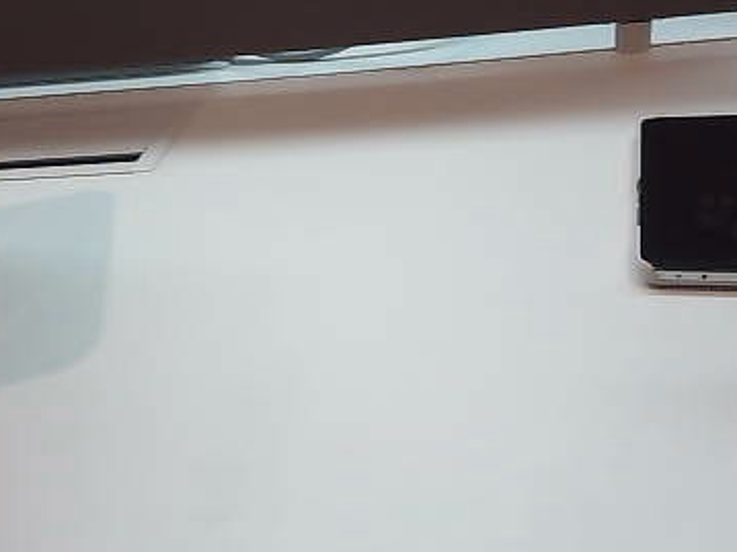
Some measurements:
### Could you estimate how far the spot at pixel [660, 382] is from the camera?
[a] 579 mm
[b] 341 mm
[b]

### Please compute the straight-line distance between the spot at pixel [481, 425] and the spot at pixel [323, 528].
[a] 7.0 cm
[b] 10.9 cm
[a]

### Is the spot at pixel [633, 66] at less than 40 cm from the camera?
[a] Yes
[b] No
[b]

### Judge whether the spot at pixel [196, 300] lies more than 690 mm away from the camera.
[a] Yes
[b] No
[b]

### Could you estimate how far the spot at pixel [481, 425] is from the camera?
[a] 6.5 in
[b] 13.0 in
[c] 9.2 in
[b]

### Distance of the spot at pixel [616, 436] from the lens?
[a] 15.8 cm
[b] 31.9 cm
[b]

